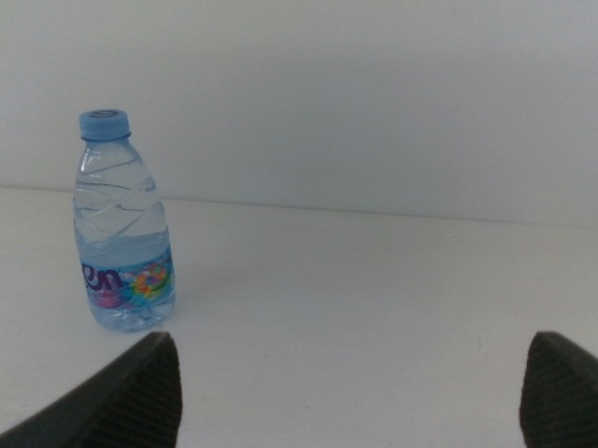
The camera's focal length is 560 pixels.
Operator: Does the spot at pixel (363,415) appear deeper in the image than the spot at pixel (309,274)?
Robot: No.
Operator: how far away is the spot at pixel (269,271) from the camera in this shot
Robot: 53.1 centimetres.
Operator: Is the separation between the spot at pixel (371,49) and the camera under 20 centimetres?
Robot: No.
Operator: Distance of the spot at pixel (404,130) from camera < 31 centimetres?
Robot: No.
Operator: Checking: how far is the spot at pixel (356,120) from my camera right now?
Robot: 61.1 centimetres.
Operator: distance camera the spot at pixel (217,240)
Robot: 59.1 centimetres.
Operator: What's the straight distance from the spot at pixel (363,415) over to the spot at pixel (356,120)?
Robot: 34.3 centimetres.
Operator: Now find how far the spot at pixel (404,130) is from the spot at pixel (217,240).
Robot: 23.3 centimetres.
